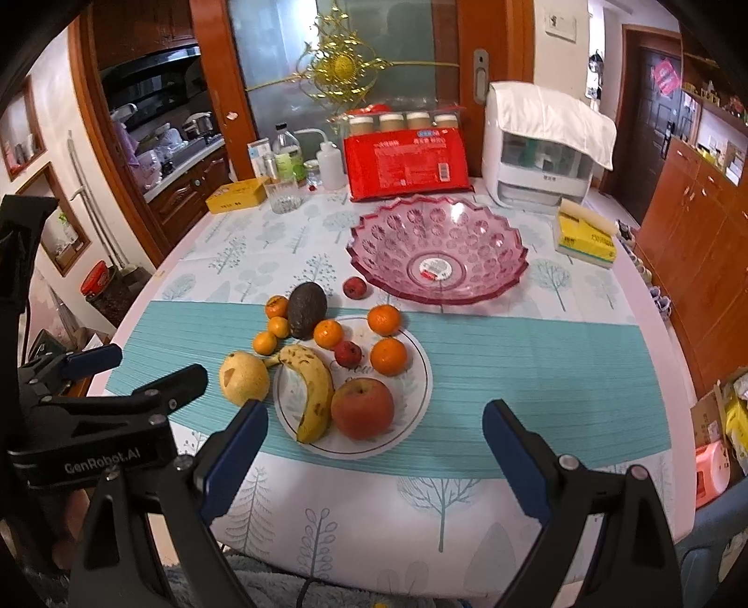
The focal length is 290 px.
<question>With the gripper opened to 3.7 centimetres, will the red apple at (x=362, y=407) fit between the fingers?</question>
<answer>no</answer>
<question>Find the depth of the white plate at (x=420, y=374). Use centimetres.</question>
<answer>35.3 centimetres</answer>
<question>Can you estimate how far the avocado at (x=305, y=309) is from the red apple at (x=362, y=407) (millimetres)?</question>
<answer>165 millimetres</answer>
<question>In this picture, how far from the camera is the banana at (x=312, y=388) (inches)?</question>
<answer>12.6 inches</answer>
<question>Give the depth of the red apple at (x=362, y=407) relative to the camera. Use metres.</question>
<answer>0.277 metres</answer>
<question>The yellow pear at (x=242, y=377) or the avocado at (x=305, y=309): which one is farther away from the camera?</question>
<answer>the avocado</answer>
